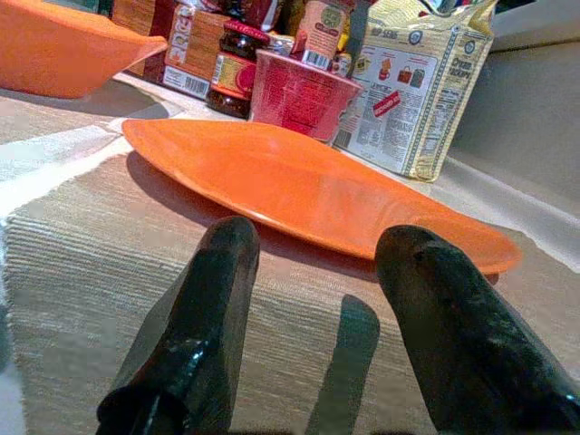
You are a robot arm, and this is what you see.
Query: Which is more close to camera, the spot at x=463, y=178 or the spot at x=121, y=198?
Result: The spot at x=121, y=198.
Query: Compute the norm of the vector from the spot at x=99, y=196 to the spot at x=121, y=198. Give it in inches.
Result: 0.3 in.
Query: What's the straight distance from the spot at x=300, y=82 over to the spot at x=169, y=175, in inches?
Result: 10.7 in.
